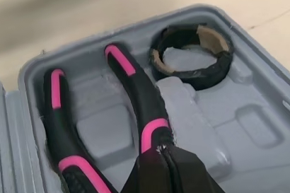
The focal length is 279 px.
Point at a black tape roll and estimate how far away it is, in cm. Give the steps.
Pixel: (192, 54)
Edges: (152, 45), (230, 64)
Apparent size = sqrt((230 - 152)^2 + (64 - 45)^2) = 80 px
Actual size: about 4.2 cm
Depth = focal length * actual size / apparent size = 279 * 4.2 / 80 = 14.6 cm
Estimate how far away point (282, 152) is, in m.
0.109
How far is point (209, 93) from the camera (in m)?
0.132
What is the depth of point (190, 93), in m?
0.132
